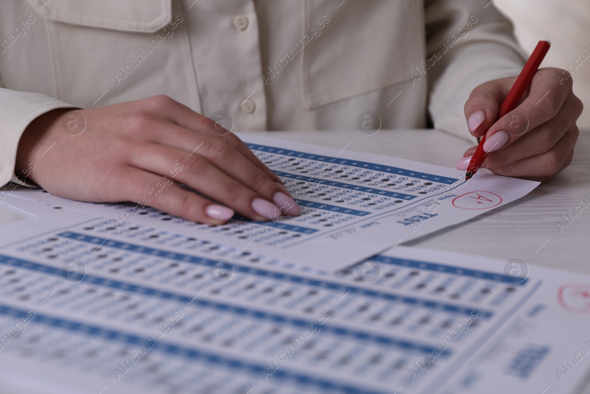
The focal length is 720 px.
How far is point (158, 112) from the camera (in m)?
0.44
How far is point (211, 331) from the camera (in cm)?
30.3
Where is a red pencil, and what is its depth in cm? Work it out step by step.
Location: (511, 100)
Endpoints: (466, 179), (547, 39)
Apparent size = √((547 - 466)² + (179 - 39)²) = 162 px
Real size ≈ 10.5 cm
Depth = focal length × real size / apparent size = 720 × 10.5 / 162 = 46.7 cm
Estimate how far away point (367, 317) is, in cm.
31.3
